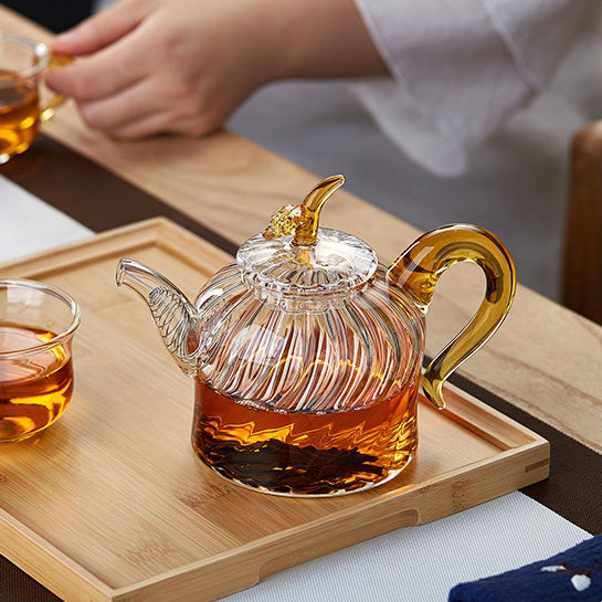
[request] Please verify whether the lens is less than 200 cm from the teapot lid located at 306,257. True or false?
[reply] True
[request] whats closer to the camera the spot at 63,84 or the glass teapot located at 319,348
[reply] The glass teapot located at 319,348
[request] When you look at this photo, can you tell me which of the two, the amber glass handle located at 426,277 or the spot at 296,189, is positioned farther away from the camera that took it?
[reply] The spot at 296,189
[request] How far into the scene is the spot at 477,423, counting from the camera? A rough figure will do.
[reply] 87 cm
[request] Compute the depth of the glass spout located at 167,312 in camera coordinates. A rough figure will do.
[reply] 82 cm
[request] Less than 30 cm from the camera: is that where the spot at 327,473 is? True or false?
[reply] False
